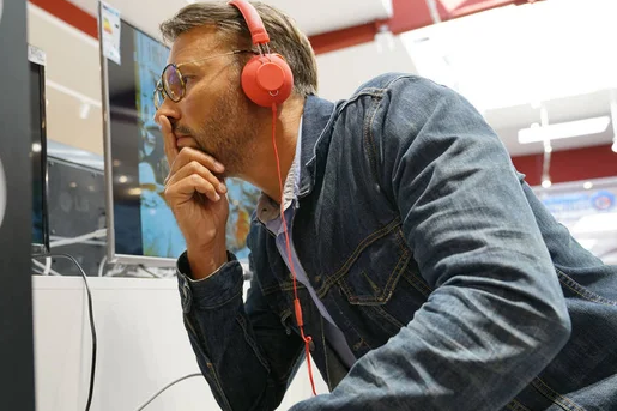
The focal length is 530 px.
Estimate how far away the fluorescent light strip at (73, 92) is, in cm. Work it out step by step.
Edge pixels: (45, 82), (101, 105)
Real span: about 31.1 cm
Apparent span = sqrt((101 - 45)^2 + (105 - 82)^2) = 61 px
Distance from the camera = focal length * real span / apparent span = 530 * 31.1 / 61 = 270.2 cm
